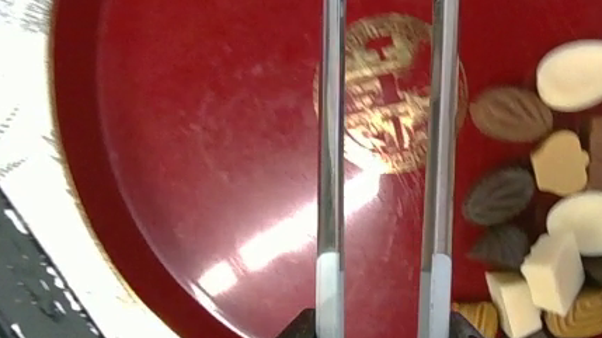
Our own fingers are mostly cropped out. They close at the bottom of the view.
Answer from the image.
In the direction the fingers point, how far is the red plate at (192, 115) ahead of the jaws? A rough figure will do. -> Around 15 centimeters.
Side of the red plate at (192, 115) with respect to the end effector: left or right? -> Left.
